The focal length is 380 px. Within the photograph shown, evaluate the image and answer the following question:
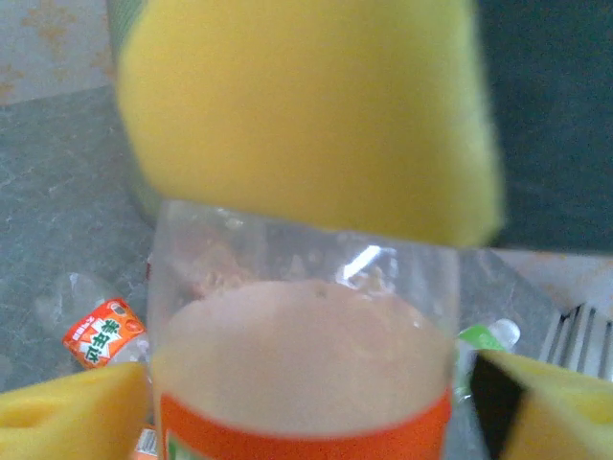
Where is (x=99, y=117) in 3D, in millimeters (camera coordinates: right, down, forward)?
(-276, -154, 508)

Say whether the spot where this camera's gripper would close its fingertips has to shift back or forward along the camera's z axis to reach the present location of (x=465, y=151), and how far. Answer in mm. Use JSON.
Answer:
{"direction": "back", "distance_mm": 51}

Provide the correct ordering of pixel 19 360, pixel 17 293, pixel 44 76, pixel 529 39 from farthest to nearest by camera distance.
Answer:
pixel 44 76
pixel 17 293
pixel 19 360
pixel 529 39

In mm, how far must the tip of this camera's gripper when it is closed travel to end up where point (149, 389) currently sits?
41

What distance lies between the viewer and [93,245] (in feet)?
1.29

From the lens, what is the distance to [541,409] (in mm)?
61

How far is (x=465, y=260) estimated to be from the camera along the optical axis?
1.910 feet

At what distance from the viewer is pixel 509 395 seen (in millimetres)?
72

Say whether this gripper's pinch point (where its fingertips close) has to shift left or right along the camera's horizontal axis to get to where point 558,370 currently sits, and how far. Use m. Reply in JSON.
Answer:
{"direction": "right", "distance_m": 0.051}

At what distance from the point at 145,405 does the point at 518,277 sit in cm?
63.9

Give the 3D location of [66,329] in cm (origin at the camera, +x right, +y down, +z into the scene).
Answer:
(-18.3, 7.6, 29.0)

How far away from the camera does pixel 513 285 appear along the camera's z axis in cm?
58.6

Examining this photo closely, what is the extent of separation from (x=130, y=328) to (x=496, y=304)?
48.8cm

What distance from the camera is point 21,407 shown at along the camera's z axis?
0.07 meters

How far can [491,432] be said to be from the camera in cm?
7.9

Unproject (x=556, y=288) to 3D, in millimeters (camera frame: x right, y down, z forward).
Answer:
(435, 99, 639)

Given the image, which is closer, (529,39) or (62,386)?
(529,39)

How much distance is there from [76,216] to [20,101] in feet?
0.67

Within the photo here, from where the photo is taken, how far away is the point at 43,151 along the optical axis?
1.459 ft

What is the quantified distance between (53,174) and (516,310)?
0.64 metres

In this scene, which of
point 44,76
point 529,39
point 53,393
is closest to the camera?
point 529,39

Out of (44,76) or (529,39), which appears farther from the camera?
(44,76)

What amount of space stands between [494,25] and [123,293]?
396 mm

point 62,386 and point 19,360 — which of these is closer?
point 62,386

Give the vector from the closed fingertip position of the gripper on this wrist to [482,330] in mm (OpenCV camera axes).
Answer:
(204, 78, 332)

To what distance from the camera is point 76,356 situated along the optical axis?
292 millimetres

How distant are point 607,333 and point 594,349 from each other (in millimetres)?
63
